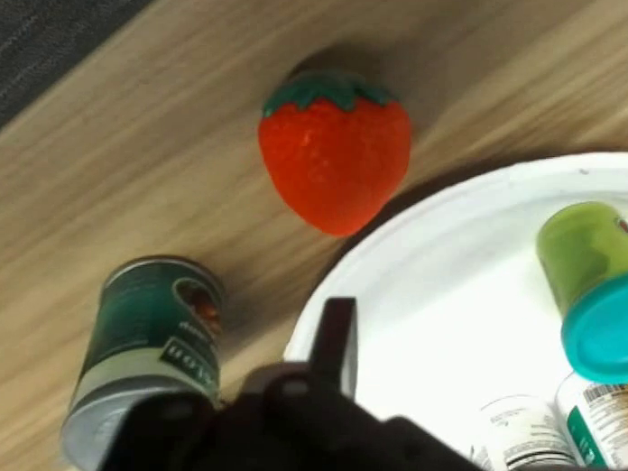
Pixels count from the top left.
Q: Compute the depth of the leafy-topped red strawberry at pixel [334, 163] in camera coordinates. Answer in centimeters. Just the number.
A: 18.7
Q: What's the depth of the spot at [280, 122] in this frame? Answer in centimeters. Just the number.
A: 19.0
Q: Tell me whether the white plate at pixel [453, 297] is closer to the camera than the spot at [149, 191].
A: No
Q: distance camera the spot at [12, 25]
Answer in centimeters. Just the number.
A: 126.3
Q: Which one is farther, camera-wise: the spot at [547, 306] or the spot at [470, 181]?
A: spot at [547, 306]
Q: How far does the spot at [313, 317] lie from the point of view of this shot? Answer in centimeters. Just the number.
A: 24.6
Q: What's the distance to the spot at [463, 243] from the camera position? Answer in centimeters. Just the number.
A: 24.7
